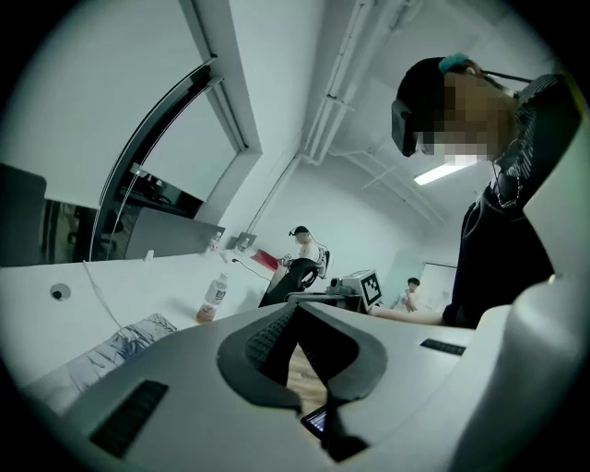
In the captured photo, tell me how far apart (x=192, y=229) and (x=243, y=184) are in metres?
0.64

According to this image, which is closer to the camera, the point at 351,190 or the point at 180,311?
the point at 180,311

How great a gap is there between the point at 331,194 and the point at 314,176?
476 millimetres

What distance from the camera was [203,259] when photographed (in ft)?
2.88

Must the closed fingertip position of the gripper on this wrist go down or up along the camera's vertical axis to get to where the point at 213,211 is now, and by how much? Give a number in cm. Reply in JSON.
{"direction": "up", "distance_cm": 26.7}

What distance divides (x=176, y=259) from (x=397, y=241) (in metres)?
3.65

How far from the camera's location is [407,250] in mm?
2757

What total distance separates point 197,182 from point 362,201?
280.5cm

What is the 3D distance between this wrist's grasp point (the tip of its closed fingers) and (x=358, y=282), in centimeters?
16.4

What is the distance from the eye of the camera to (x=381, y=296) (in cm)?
24.0

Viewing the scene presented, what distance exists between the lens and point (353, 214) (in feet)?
8.70

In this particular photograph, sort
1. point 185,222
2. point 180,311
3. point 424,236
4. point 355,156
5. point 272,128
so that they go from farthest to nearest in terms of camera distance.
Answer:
point 424,236 → point 355,156 → point 272,128 → point 185,222 → point 180,311

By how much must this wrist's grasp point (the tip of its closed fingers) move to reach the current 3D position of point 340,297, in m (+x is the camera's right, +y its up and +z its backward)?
(0.073, -0.056, -0.122)

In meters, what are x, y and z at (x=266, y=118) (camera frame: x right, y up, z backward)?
(-0.216, 0.897, -0.862)

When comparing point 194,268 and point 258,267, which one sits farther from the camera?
point 258,267

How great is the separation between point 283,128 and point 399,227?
307.1 cm

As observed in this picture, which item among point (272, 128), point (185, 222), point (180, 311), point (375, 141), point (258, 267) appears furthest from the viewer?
point (375, 141)

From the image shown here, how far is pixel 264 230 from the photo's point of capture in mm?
2482

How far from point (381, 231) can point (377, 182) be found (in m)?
1.12

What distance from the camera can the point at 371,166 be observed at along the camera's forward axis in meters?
2.54

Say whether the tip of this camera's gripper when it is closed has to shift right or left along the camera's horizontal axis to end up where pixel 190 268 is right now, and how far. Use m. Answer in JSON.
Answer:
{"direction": "left", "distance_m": 0.603}

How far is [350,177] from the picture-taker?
2673mm

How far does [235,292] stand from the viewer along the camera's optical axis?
75.2 centimetres

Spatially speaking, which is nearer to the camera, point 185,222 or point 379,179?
point 185,222

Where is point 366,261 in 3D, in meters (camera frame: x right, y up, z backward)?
(1.457, -0.517, -2.654)

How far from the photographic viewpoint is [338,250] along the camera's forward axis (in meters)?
2.60

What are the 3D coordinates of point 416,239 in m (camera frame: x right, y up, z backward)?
(2.967, -0.074, -2.794)
